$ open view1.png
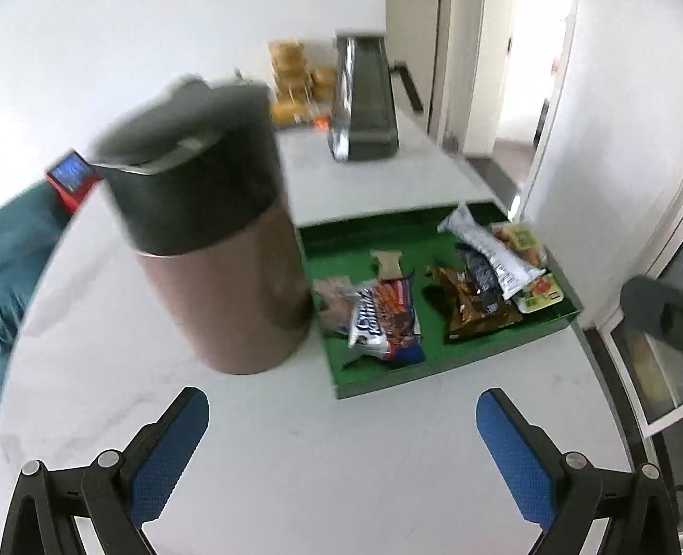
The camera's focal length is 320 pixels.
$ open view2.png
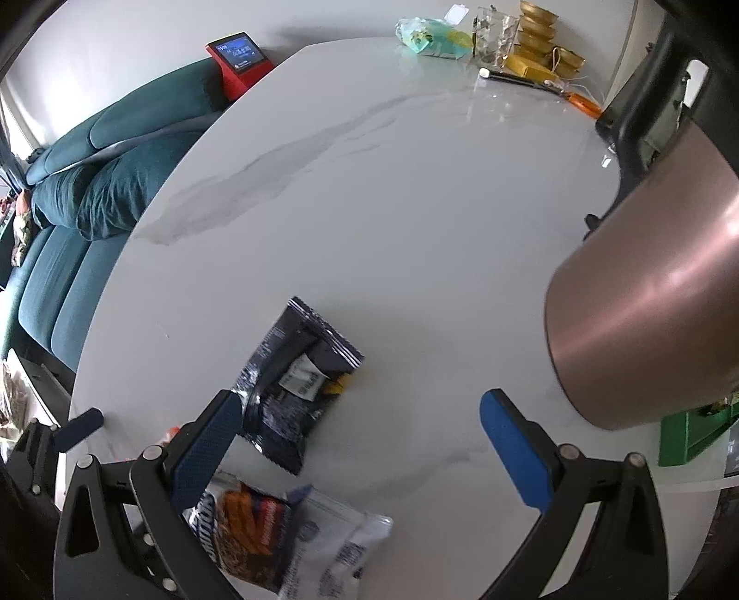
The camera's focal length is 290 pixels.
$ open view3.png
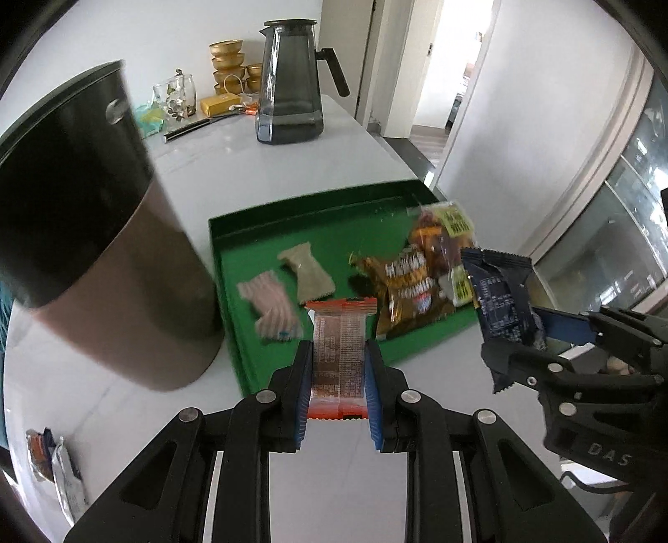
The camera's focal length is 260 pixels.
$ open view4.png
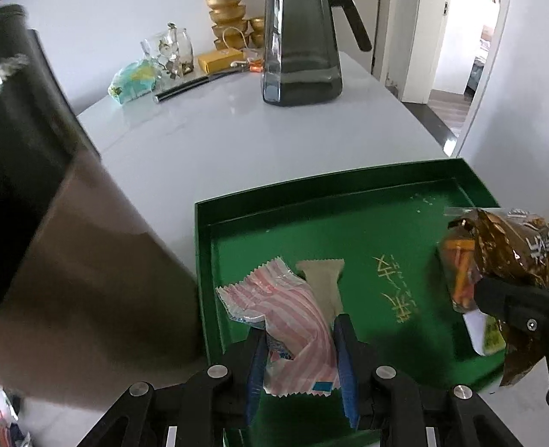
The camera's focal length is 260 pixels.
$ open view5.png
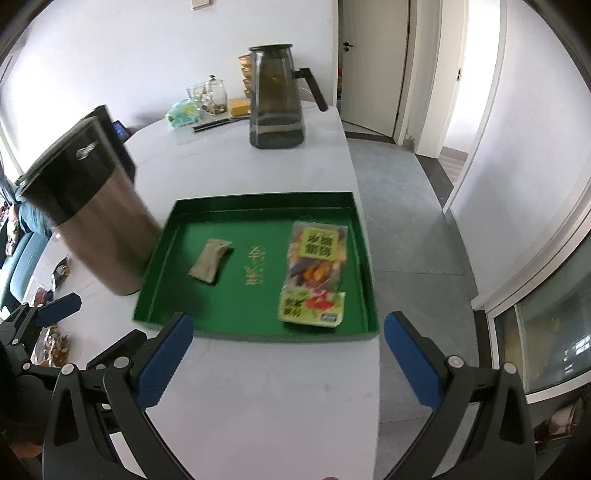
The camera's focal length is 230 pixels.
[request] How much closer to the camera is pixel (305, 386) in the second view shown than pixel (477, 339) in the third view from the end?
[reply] 11.3 cm
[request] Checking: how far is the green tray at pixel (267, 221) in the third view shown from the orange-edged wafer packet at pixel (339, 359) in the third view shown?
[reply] approximately 23.8 cm
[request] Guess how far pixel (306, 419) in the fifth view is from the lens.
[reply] approximately 19.1 cm
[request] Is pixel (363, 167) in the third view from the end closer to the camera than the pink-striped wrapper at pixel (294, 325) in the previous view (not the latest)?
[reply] no
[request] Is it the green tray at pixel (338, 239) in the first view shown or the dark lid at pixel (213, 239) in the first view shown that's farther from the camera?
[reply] the green tray
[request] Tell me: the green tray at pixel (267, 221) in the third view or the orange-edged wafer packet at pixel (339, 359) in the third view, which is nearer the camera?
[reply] the orange-edged wafer packet
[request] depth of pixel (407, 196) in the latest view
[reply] approximately 151.9 cm
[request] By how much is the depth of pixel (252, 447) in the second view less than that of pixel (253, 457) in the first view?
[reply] 9.7 cm
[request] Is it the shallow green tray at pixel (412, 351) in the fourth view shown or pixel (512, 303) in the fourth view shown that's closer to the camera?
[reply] pixel (512, 303) in the fourth view shown
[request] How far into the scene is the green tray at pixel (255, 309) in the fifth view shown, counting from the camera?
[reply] approximately 27.0 cm
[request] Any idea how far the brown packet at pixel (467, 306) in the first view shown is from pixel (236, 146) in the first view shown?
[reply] approximately 26.3 cm
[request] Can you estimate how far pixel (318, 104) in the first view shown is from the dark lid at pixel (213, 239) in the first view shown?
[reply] approximately 74.3 cm
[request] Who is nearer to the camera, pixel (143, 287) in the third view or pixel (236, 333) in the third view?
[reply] pixel (143, 287) in the third view
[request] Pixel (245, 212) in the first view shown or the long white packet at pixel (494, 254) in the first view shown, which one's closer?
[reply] pixel (245, 212) in the first view shown
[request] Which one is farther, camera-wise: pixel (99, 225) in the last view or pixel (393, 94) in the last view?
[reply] pixel (393, 94) in the last view
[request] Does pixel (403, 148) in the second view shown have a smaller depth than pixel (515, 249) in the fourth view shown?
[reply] no
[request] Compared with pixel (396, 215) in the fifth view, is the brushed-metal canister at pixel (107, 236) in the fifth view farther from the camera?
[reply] no
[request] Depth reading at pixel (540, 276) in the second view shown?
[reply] approximately 18.2 cm
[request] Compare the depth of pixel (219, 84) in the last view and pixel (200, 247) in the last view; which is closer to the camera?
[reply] pixel (200, 247) in the last view
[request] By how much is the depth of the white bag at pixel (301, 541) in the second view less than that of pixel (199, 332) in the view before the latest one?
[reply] 6.5 cm
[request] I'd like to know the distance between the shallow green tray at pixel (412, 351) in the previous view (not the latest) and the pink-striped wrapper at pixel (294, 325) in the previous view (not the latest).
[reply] approximately 12.8 cm
